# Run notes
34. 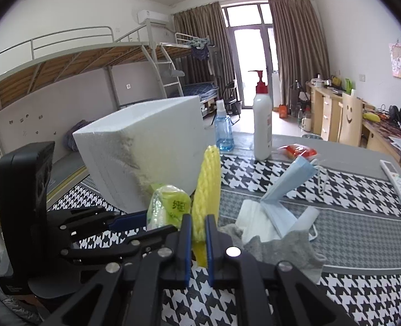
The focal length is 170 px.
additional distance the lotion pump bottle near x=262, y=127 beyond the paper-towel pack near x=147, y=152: 13.5cm
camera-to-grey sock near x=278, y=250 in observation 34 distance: 15.3cm
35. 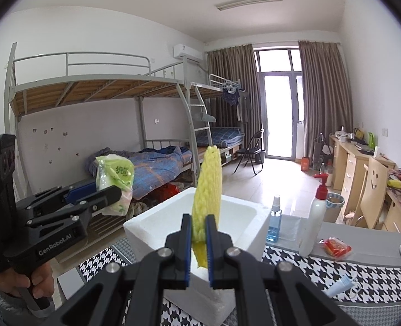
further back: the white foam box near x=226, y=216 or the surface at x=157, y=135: the surface at x=157, y=135
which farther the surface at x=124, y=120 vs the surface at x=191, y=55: the surface at x=191, y=55
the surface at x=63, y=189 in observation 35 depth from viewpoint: 15.7cm
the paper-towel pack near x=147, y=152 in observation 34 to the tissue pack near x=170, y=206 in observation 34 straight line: 7.1cm
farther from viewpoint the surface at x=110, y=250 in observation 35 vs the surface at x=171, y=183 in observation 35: the surface at x=171, y=183 in observation 35
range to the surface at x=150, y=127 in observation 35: 279.7cm
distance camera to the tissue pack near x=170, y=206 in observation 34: 17.8cm
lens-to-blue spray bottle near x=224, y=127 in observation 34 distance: 41.7cm
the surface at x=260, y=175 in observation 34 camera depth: 32.6cm
